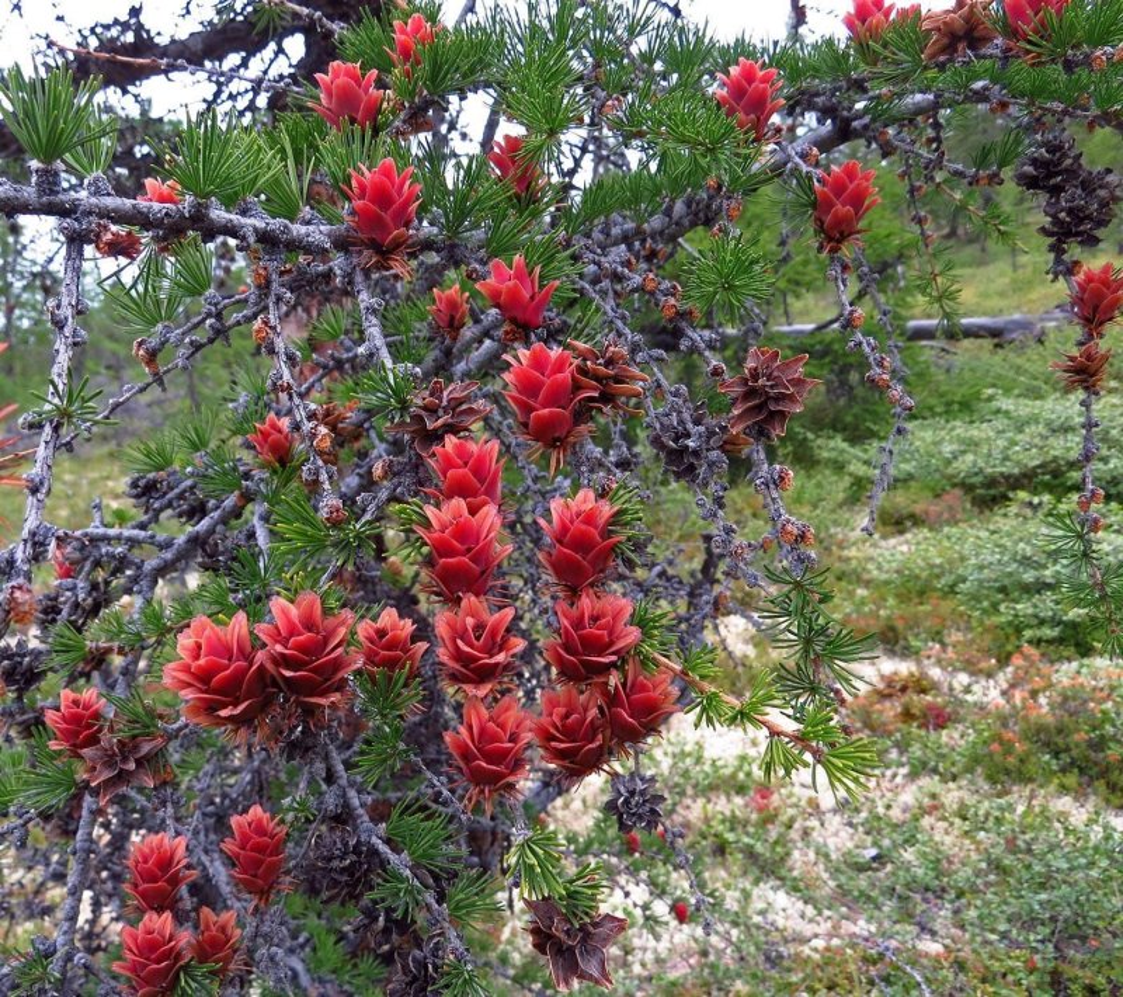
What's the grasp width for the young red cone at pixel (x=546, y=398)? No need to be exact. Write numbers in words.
Two centimetres
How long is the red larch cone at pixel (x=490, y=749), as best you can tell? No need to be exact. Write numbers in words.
Two centimetres
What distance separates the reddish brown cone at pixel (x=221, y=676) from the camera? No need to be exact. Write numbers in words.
Eighteen centimetres
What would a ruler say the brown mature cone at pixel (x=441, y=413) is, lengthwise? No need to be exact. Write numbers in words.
Two centimetres
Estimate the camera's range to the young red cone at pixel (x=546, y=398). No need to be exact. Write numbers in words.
Twenty centimetres
